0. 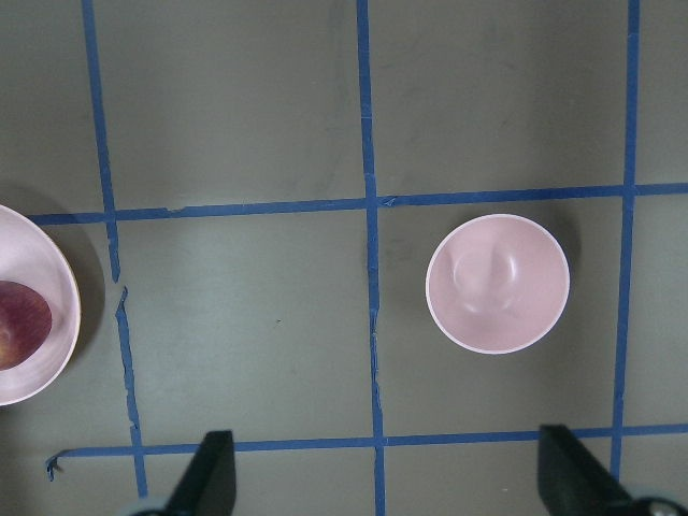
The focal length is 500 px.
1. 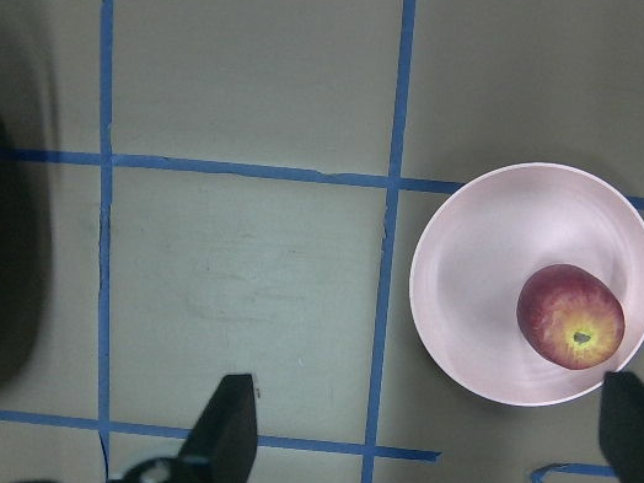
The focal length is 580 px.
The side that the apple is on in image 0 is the left.
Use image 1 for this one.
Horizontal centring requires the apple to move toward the left.
